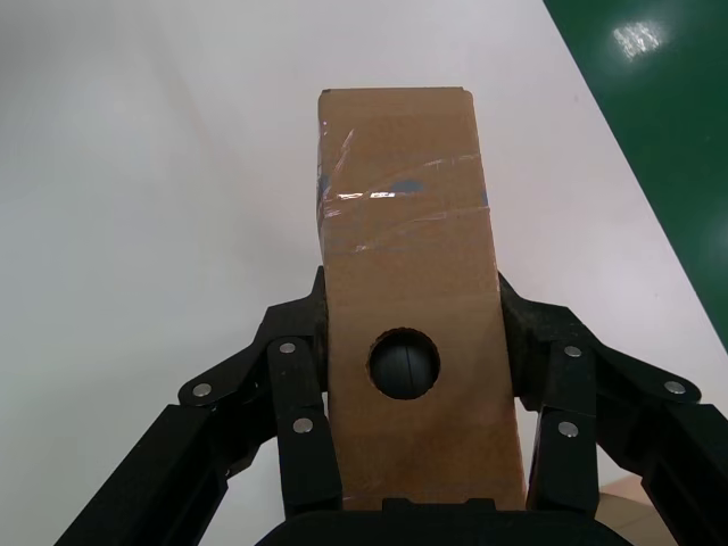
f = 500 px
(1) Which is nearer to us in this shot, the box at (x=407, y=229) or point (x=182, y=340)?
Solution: The box at (x=407, y=229).
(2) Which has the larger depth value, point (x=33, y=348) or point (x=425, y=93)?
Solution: Point (x=33, y=348).
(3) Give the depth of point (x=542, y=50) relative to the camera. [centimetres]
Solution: 40.5 cm.
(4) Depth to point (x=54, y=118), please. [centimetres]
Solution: 38.9 cm.
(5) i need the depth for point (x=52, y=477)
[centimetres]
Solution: 32.2 cm.
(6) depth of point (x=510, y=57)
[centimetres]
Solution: 40.2 cm.
